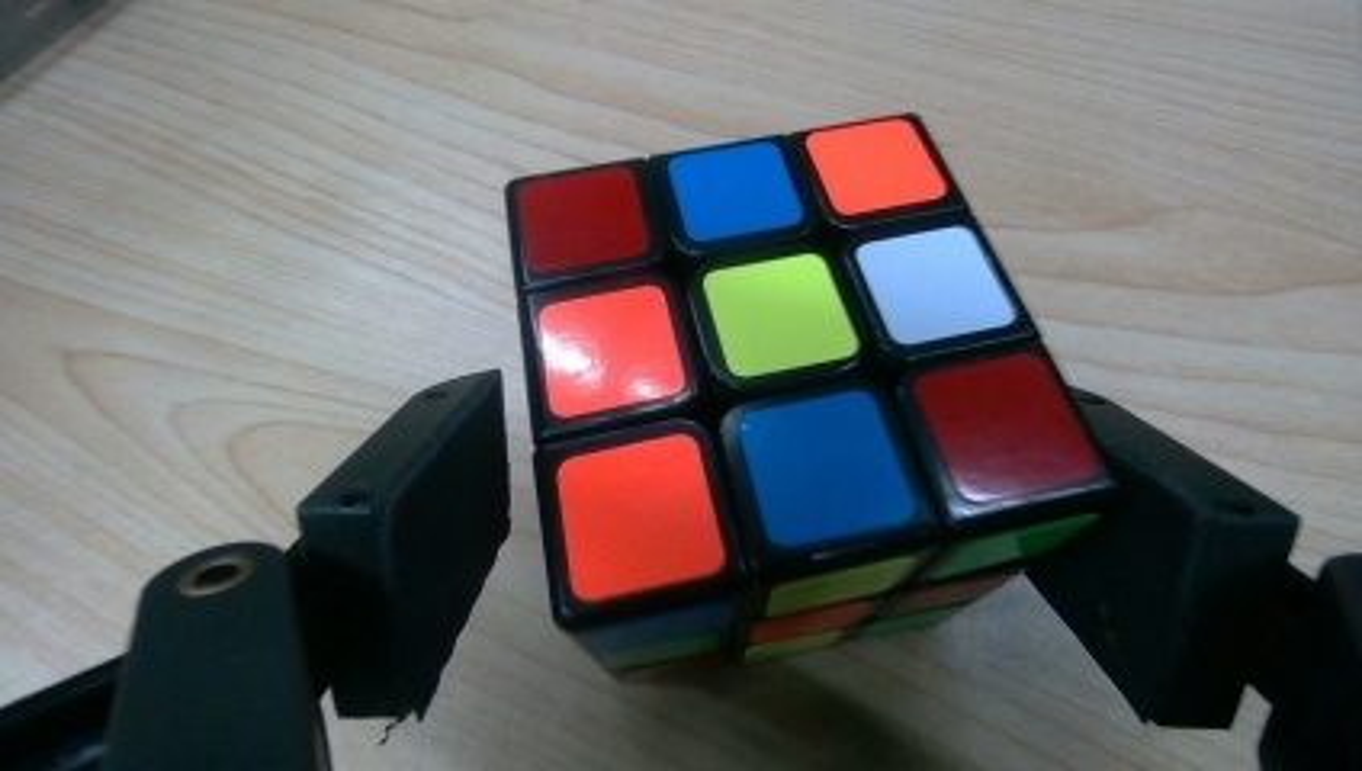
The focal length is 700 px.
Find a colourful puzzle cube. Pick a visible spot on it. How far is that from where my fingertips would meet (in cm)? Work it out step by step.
Where the fingertips would meet: pixel (735, 425), depth: about 11.2 cm
Colourful puzzle cube: pixel (814, 457), depth: about 6.2 cm
Forward = object depth - fingertip depth = 6.2 - 11.2 = -5.0 cm
Right of the fingertips: about 0.3 cm
Down from the fingertips: about 0.0 cm
Total distance = sqrt(forward^2 + right^2 + down^2) = sqrt((-5.0)^2 + 0.3^2 + 0.0^2) = 5.0 cm
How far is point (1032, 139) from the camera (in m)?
0.167
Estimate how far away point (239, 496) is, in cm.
13.0
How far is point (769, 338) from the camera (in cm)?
6.7
